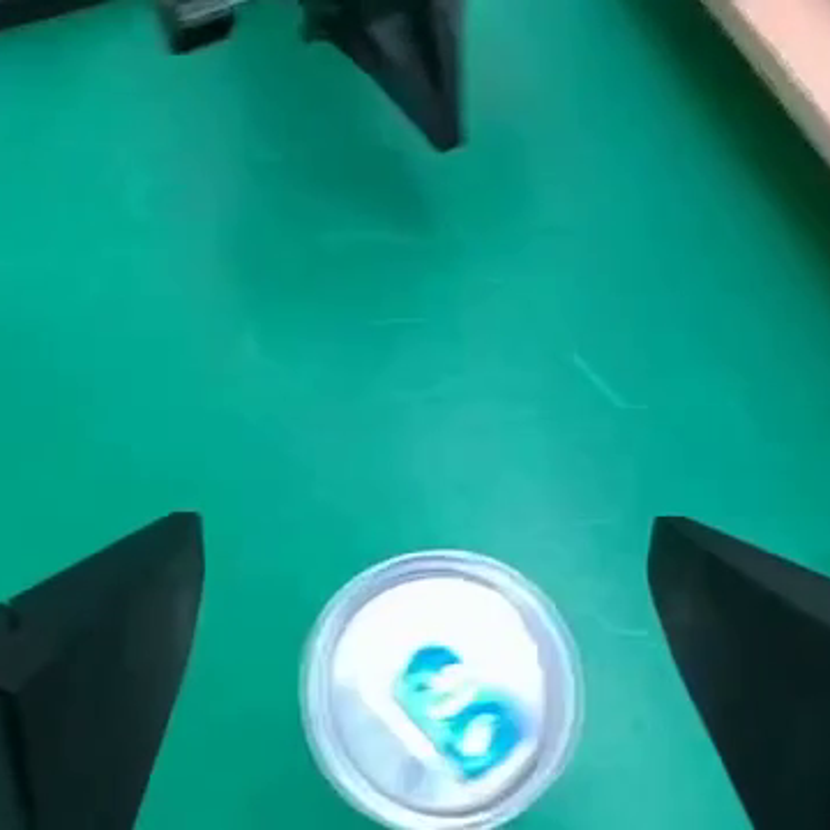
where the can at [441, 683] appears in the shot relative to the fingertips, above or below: Below.
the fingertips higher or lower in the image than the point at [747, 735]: Higher.
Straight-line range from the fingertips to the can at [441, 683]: 4.8 centimetres.
